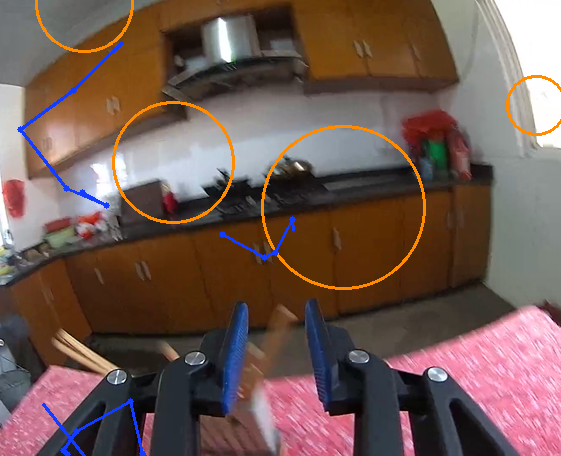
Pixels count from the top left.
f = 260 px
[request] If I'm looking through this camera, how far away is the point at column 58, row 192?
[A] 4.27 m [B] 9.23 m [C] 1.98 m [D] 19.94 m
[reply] C
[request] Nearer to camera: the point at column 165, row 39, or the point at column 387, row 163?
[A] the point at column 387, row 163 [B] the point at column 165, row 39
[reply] B
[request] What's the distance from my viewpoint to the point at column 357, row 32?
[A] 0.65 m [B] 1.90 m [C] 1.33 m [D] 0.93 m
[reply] C
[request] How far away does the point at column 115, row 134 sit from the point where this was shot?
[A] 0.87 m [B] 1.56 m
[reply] B
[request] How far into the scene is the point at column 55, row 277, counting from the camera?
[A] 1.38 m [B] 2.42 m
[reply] A
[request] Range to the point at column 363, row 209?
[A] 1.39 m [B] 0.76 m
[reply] A
